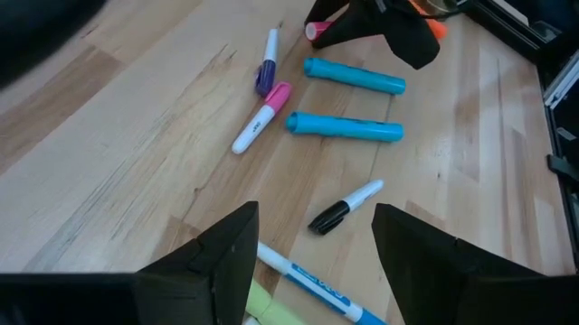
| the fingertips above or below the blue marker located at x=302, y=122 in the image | below |
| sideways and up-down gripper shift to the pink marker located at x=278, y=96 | left 0.022 m; up 0.025 m |
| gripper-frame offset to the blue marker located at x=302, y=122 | left 0.001 m; up 0.005 m; forward 0.149 m |
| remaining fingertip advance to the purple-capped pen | 0.179 m |
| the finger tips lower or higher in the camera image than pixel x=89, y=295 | higher |
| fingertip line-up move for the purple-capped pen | left 0.033 m; up 0.043 m |
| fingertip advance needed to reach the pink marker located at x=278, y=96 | 0.163 m |
